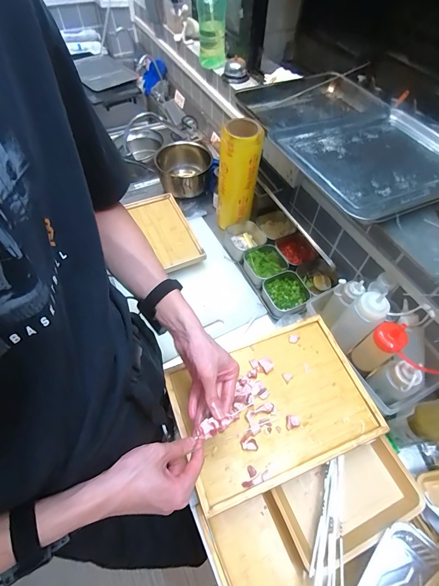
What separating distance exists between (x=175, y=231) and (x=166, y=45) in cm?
101.6

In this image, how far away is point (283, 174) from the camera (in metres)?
0.87

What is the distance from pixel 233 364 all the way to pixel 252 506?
0.30 metres

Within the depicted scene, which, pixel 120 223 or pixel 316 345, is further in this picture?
pixel 316 345

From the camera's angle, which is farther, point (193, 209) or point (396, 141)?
point (193, 209)

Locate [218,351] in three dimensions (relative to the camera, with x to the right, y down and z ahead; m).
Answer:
(-0.002, 0.092, 0.479)

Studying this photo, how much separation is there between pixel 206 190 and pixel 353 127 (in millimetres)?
474

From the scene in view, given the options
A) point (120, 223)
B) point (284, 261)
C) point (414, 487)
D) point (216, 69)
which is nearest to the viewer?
point (120, 223)

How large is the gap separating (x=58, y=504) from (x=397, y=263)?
0.71 m

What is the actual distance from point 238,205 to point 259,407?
21.75 inches

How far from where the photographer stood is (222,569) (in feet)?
1.69

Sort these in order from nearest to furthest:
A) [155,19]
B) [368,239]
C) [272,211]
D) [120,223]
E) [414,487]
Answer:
[120,223]
[414,487]
[368,239]
[272,211]
[155,19]

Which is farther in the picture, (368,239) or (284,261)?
(284,261)

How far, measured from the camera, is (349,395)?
1.952ft

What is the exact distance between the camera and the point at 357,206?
0.59 metres

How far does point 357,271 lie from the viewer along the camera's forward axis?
0.80 meters

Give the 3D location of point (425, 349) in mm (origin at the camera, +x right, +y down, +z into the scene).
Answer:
(462, 127, 678)

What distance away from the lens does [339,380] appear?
23.88 inches

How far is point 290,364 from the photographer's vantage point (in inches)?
24.69

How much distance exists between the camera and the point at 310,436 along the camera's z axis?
56.0 cm

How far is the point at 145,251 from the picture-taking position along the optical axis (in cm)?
49.2

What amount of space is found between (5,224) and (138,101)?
149.3 cm

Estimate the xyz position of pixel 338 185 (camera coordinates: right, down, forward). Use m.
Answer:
(0.245, -0.221, 0.624)
